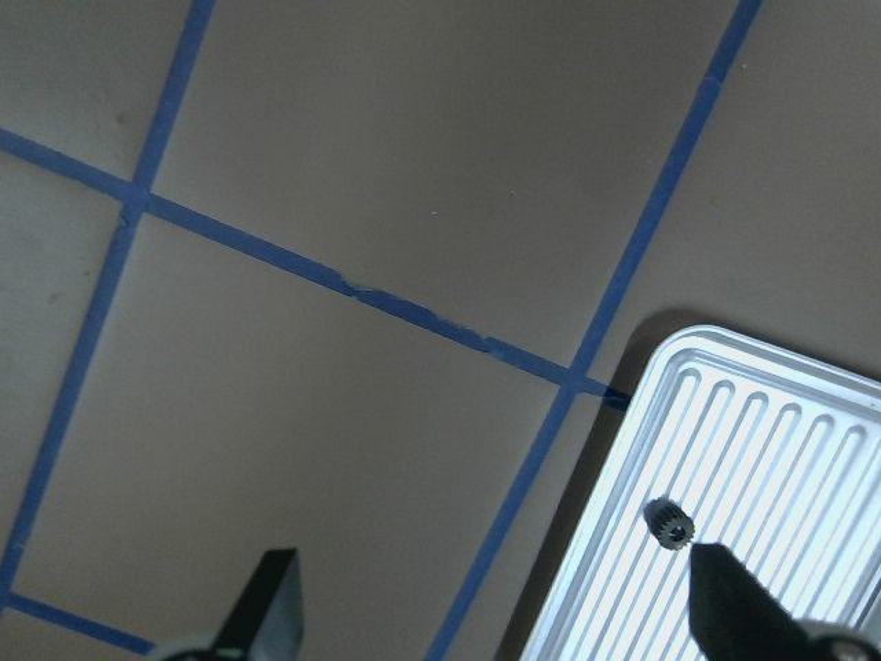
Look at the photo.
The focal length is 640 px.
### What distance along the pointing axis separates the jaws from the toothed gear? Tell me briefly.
18.1 cm or so.

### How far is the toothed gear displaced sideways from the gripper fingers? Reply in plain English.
11.2 cm to the right to line up with the toothed gear.

